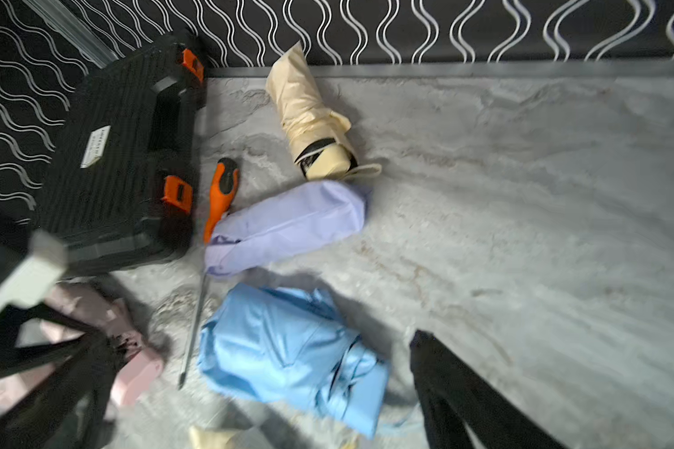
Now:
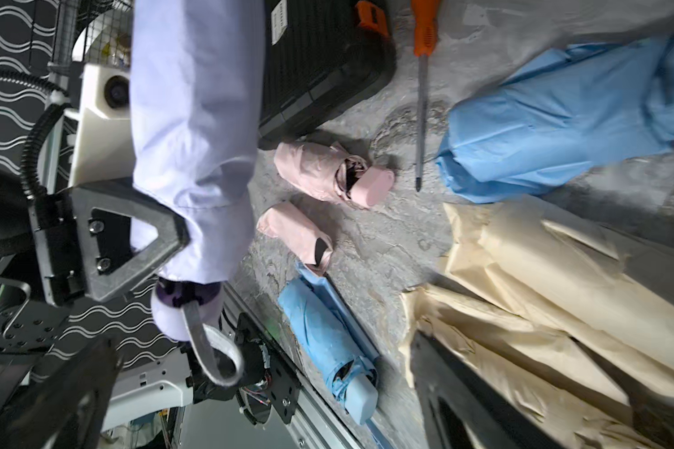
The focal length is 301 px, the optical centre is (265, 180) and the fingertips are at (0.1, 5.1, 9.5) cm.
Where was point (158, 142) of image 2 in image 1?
out of view
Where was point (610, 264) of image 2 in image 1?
out of view
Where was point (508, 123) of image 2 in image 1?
[252, 340]
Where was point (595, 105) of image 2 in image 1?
[299, 369]
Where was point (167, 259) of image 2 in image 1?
out of view
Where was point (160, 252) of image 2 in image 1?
out of view
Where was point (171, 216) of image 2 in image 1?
out of view
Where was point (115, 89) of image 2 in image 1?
out of view
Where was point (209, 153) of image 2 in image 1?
out of view
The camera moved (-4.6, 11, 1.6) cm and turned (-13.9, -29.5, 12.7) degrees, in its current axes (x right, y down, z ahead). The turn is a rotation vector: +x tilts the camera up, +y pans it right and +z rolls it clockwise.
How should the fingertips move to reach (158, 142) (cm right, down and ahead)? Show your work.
In image 1: out of view, so can't triangulate
Estimated depth ≈ 13.5 cm
Right of the camera = (x - centre x) · depth / focal length = (158 - 265) · 13.5 / 301 = -4.8 cm
Down from the camera = (y - centre y) · depth / focal length = (142 - 180) · 13.5 / 301 = -1.7 cm
Offset = (right, down, depth) - fingertips = (-4.8, -1.7, 13.5) - (0.1, 5.1, 9.5) = (-4.9, -6.8, 4.0) cm
If I closed now, would that point be between the fingertips? no
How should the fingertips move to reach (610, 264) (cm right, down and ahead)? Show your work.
In image 1: out of view, so can't triangulate
Estimated depth ≈ 19.0 cm
Right of the camera ≈ 21.8 cm
Down from the camera ≈ 5.0 cm
Offset = (right, down, depth) - fingertips = (21.8, 5.0, 19.0) - (0.1, 5.1, 9.5) = (21.7, -0.1, 9.5) cm
If I closed now, would that point be between the fingertips? no
